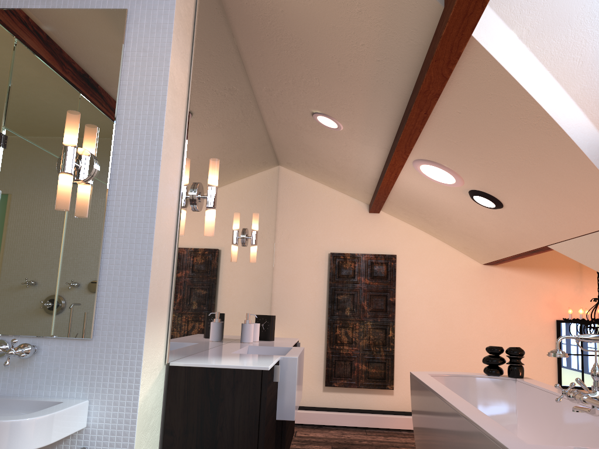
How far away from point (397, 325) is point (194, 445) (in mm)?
3421

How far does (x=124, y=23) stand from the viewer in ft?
6.05

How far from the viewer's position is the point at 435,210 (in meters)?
4.24

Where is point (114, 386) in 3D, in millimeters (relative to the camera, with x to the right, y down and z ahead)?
(-590, 453, 1657)

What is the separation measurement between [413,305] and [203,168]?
330 cm

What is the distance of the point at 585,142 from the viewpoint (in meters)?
2.26

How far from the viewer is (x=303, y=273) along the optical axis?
16.9 feet

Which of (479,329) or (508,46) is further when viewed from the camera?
(479,329)

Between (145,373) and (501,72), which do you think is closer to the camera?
(145,373)

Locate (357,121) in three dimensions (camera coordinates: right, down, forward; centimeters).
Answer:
(36, -77, 321)

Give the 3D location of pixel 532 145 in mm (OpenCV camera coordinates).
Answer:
(1089, -464, 2421)

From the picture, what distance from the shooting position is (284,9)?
2343mm

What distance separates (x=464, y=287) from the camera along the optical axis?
5.03m

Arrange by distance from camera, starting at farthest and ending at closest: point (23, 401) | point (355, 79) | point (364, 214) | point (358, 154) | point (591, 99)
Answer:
point (364, 214)
point (358, 154)
point (355, 79)
point (591, 99)
point (23, 401)

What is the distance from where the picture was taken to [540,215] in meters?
3.13

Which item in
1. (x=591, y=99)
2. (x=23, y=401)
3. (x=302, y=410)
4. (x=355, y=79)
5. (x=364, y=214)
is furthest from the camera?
(x=364, y=214)

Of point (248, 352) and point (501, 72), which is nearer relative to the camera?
point (501, 72)

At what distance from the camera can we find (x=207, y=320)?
247 centimetres

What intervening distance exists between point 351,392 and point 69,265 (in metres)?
3.77

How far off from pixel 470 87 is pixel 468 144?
0.57 m

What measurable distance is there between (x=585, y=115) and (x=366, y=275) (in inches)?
116

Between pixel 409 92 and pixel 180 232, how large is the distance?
1.33 m

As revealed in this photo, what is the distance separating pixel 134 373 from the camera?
1.66 metres
